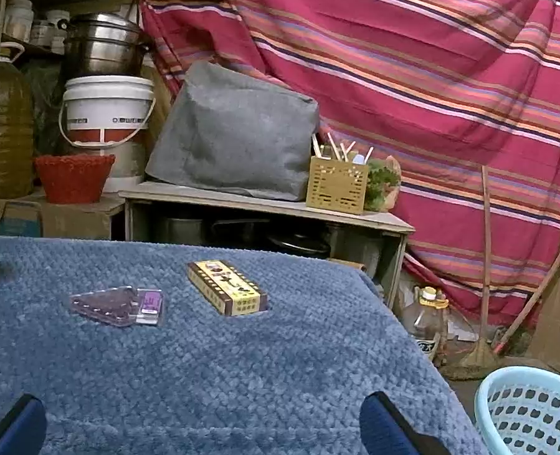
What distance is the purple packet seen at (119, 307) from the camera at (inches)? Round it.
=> 15
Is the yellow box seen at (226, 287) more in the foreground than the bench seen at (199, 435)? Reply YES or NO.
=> NO
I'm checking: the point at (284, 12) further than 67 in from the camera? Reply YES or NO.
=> NO
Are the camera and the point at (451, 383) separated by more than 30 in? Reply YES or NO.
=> YES
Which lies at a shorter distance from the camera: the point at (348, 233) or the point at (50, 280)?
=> point at (50, 280)
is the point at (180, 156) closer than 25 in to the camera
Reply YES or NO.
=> NO
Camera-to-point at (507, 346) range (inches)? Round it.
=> 57
